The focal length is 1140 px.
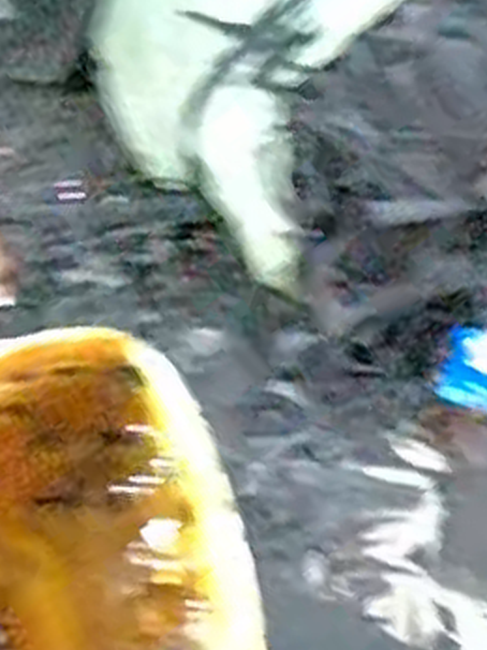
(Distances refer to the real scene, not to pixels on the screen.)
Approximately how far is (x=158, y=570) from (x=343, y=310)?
0.839m

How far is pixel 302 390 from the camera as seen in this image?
55.67 inches

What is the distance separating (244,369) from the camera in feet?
4.706

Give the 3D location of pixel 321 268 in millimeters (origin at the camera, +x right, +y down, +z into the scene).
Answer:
(96, -69, 1401)

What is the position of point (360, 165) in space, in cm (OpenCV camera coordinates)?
(14.2, -19.3, 136.9)

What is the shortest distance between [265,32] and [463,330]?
434mm

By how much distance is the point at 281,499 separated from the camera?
1399 millimetres

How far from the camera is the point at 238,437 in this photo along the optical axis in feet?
4.656

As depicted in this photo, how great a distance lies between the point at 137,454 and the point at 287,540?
2.589ft

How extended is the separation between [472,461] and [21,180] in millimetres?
705

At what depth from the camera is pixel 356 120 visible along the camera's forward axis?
53.31 inches

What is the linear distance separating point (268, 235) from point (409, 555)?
41.9 centimetres

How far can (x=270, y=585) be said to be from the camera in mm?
1375

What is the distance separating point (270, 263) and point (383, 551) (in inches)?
14.62

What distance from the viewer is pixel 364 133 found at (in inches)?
53.37

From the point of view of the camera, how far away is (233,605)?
55.8 cm

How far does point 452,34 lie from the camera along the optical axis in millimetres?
1316

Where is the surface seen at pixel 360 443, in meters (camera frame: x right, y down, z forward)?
(0.144, 0.143, 1.402)
